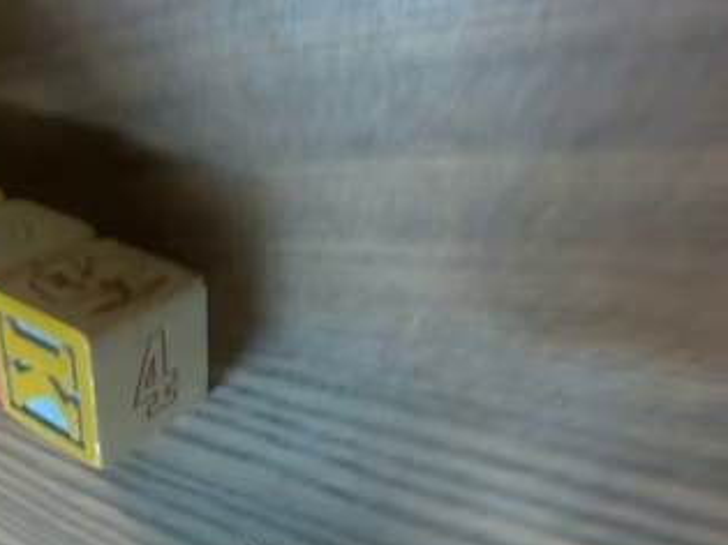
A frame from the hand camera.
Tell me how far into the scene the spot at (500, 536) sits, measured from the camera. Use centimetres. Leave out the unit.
12.7

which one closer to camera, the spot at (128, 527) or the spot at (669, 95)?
spot at (669, 95)

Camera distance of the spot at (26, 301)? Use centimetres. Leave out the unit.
12.4

